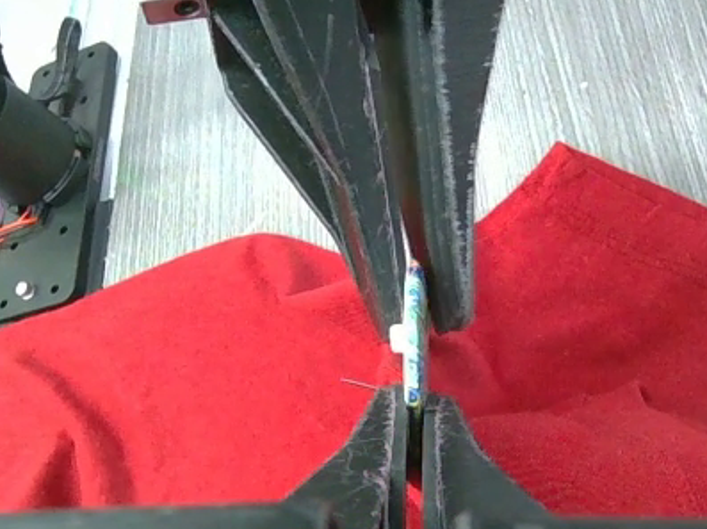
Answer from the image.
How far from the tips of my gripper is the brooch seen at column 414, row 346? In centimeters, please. 1.7 centimeters
